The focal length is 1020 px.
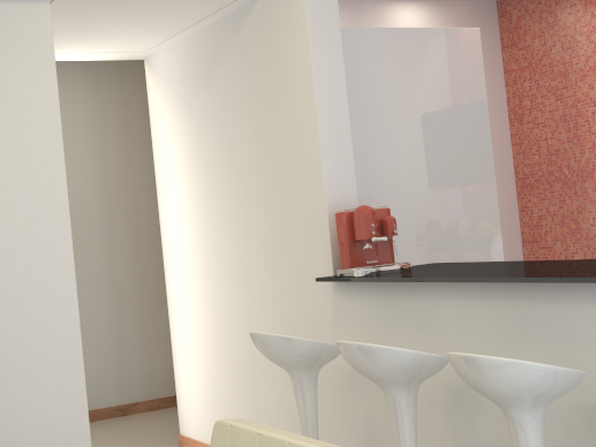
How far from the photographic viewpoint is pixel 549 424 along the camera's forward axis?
3883 millimetres

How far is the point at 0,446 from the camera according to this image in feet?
16.0

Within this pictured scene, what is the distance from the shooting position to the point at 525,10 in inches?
326

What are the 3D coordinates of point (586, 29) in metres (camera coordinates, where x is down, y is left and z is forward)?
(-1.46, -2.16, 7.73)

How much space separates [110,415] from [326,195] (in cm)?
430

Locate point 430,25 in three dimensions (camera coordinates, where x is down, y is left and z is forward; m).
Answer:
(-1.59, -1.07, 8.22)

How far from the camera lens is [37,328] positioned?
16.4 feet

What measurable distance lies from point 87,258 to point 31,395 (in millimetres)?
3768

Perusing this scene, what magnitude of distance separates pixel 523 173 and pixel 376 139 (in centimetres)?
325

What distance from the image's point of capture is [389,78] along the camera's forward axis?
560 cm

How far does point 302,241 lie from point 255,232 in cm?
55

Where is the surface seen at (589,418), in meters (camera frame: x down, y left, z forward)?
(0.70, -1.04, 3.70)

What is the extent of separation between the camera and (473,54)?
5891mm

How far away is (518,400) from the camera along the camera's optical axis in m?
3.35

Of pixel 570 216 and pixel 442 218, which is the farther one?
pixel 570 216

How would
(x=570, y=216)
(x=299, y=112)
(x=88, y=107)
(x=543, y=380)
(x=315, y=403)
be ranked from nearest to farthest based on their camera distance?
(x=543, y=380) < (x=315, y=403) < (x=299, y=112) < (x=570, y=216) < (x=88, y=107)

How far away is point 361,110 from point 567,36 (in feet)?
10.1

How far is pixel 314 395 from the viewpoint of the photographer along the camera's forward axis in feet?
15.7

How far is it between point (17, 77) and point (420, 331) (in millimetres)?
2314

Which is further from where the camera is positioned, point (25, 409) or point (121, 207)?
point (121, 207)

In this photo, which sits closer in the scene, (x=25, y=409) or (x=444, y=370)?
(x=444, y=370)

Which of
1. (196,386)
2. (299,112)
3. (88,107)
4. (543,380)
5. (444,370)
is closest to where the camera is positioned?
(543,380)

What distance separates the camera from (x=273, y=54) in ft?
18.1
